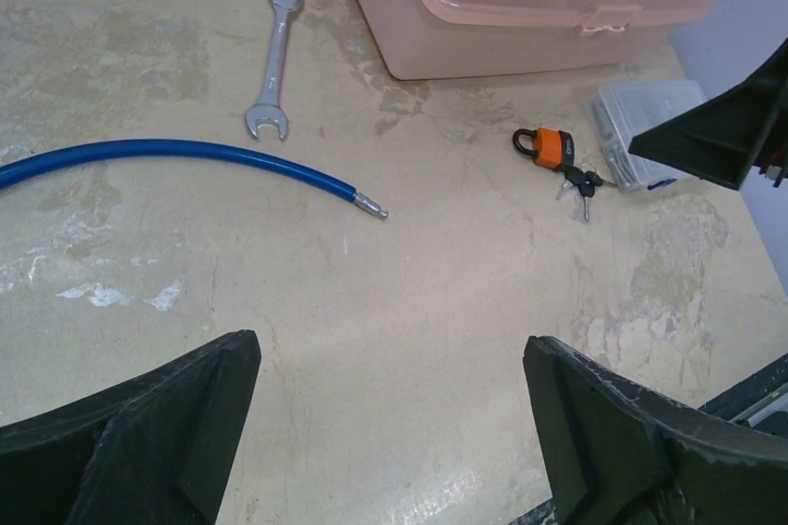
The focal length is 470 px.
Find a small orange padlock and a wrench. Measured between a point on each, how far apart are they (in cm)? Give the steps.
Small orange padlock: pixel (552, 150), depth ≈ 51.8 cm
Wrench: pixel (264, 114), depth ≈ 39.5 cm
Offset across the image ≈ 27.8 cm
Depth offset = 51.8 − 39.5 = 12.3 cm
Distance = √(offset across the image² + depth offset²) = √(27.8² + 12.3²) = 30.4 cm
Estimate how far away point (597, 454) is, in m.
0.093
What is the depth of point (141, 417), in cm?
8.4
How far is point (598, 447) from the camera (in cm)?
9.2
